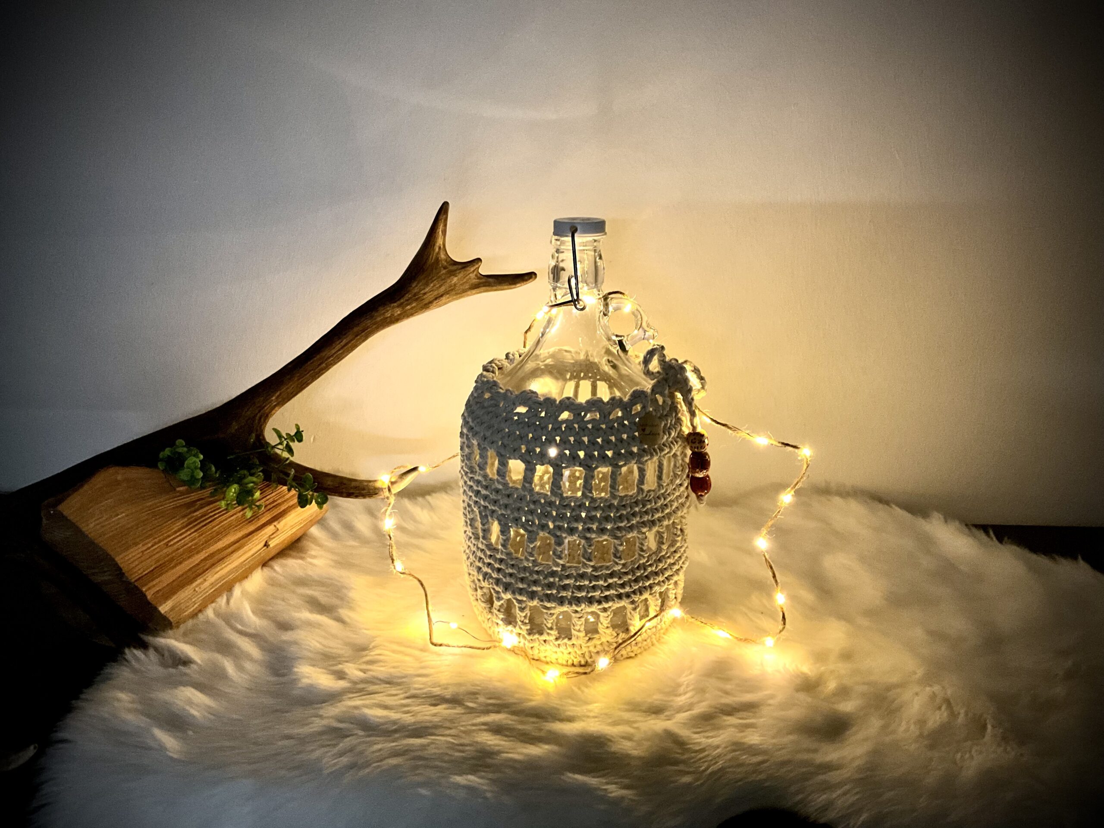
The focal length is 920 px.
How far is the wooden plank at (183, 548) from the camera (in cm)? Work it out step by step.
Edges: (42, 513), (324, 511)
Real size ≈ 28.1 cm
Size in pixels = √((324 - 42)² + (513 - 511)²) = 282 px
Depth = focal length · real size / size in pixels = 920 · 28.1 / 282 = 91.7 cm
